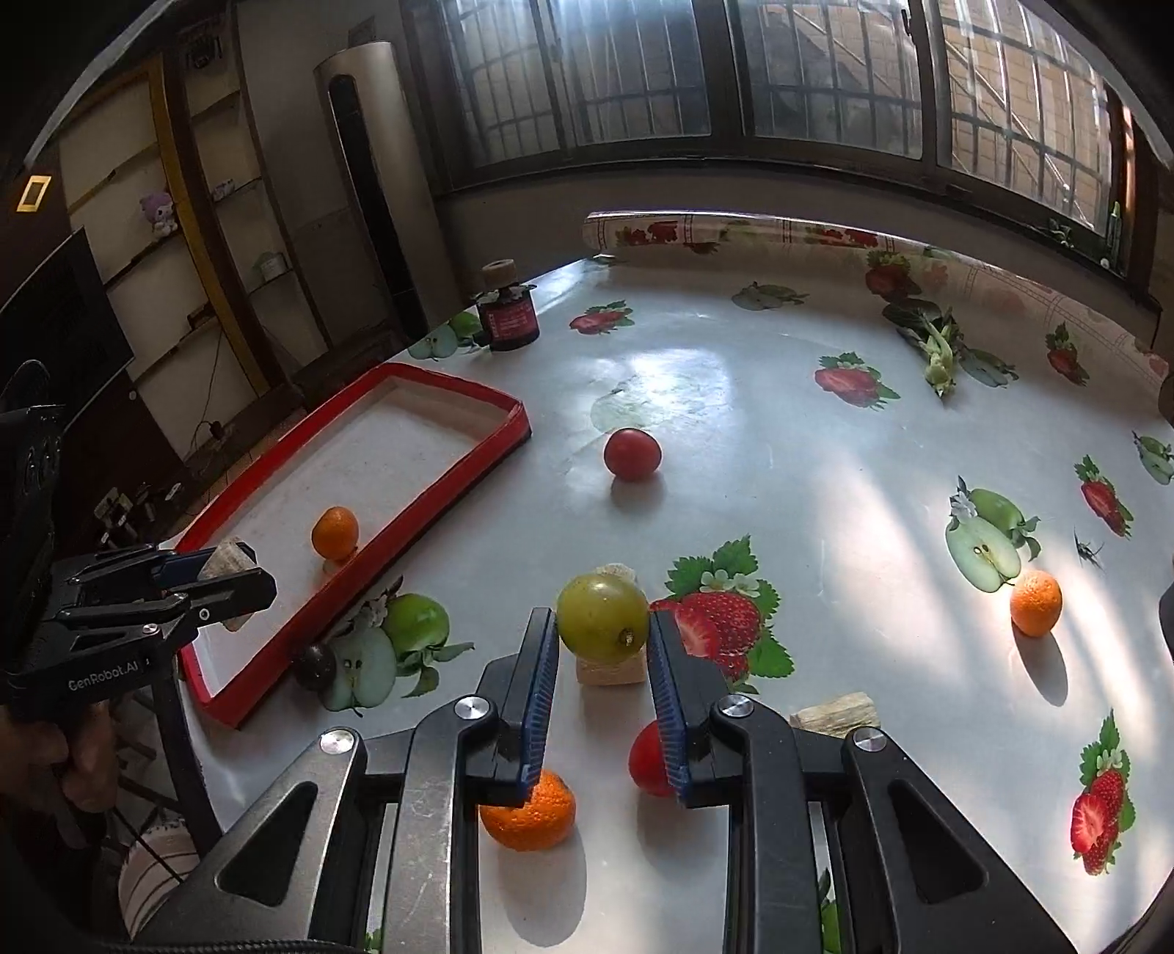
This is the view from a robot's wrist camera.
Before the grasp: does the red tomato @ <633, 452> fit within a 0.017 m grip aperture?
no
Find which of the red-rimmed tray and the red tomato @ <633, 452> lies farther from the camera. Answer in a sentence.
The red-rimmed tray lies farther out.
